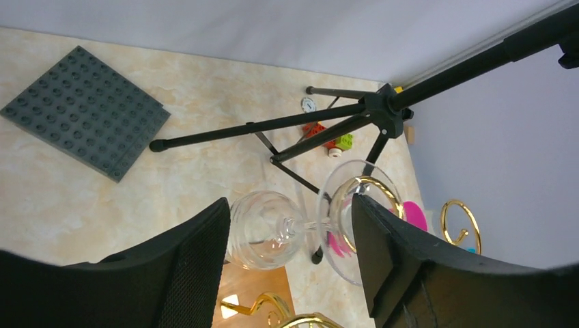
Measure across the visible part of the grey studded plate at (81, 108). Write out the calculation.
True span ~ 12.7 cm
Edges: (59, 149), (115, 71)
Span in pixels = sqrt((115 - 59)**2 + (149 - 71)**2) = 96 px
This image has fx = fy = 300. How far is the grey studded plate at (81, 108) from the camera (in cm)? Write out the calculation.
Distance = focal length * true span / span in pixels = 300 * 12.7 / 96 = 39.7 cm
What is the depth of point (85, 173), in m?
0.38
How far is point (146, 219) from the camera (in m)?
0.41
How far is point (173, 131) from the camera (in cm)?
45.9
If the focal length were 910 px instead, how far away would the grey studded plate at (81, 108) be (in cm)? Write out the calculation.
Distance = focal length * true span / span in pixels = 910 * 12.7 / 96 = 120.4 cm
